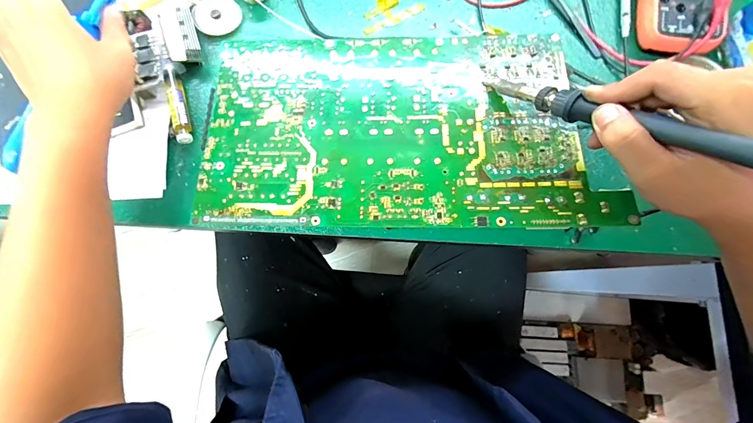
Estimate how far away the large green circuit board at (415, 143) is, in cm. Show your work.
Edge pixels: (194, 199), (632, 193)
Actual size ≈ 40.4 cm
Size in pixels = √((632 − 194)² + (199 − 193)²) = 438 px
Focal length ≈ 320 px
Distance from the camera = focal length × actual size / size in pixels = 320 × 40.4 / 438 = 29.5 cm
